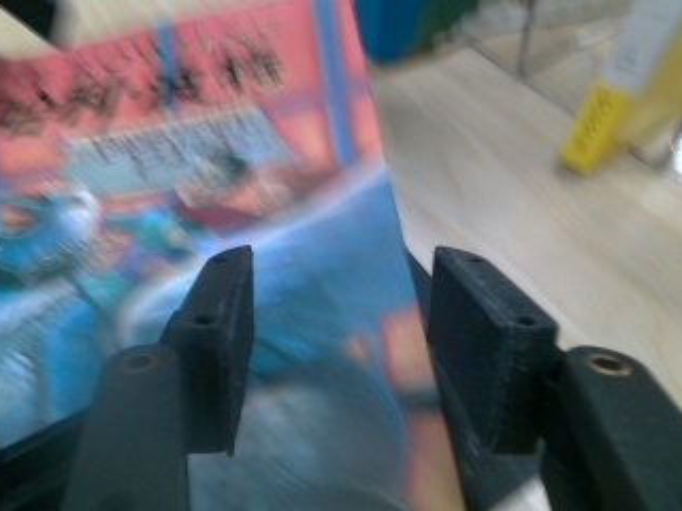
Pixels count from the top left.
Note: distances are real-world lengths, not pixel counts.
how far is it point <290, 394> to point <107, 133>
A rough figure will do.
114 millimetres
From the camera's point of view, is point <331, 271> more than 70 millimetres away?
Yes
Find the distance between point <290, 394> and the camera. A rough figure will do.
96 millimetres
Point <24, 243> or point <18, 35>: which one is farther away from the camera?
Point <18, 35>
depth of point <295, 335>
A rough figure will do.
103 millimetres
which of point <380, 277> and point <107, 133> does the camera see from farther away
Point <107, 133>
Please determine how far apart point <295, 335> and point <24, 243> are. A rough figure will do.
91 millimetres
